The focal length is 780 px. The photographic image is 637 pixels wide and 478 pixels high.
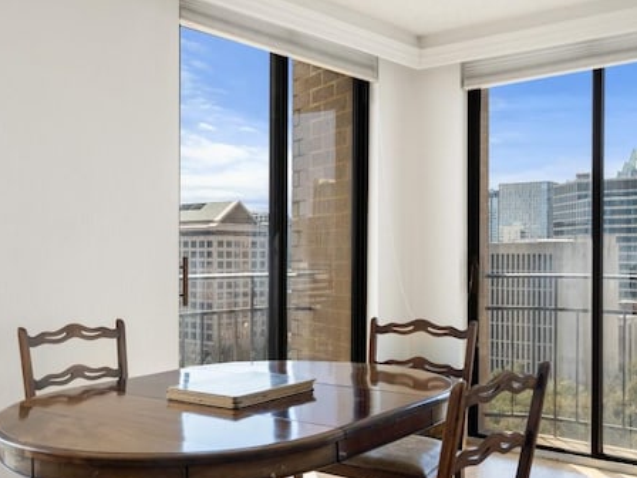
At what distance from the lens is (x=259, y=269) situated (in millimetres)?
4020

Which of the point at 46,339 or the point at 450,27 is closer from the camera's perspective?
the point at 46,339

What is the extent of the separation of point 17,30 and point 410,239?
106 inches

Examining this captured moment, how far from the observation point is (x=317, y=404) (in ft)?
6.86

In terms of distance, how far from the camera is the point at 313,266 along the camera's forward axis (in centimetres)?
435

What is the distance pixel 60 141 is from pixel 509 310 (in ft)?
9.04

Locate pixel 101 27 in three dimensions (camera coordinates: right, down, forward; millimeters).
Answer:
(-890, -866, 3203)

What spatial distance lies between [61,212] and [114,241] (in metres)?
0.27

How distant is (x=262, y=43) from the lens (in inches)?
150

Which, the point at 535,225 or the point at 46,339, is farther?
the point at 535,225

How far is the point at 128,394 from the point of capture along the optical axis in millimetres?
2221

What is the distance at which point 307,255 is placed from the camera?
430 cm

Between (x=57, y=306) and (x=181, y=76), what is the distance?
1.24 meters

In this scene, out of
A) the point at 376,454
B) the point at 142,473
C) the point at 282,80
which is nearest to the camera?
the point at 142,473

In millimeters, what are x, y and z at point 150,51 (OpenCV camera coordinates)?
(-729, -808, 3379)

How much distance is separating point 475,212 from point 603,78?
1.05 metres

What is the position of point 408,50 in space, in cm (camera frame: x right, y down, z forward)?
(53, -111, 464)

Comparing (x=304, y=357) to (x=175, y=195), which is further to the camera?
(x=304, y=357)

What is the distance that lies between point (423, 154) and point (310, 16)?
4.25 ft

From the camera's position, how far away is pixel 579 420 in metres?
4.32

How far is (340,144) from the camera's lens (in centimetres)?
456

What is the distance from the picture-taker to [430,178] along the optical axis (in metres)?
4.84

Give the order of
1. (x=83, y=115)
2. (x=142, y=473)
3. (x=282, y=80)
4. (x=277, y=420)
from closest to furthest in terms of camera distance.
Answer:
(x=142, y=473), (x=277, y=420), (x=83, y=115), (x=282, y=80)
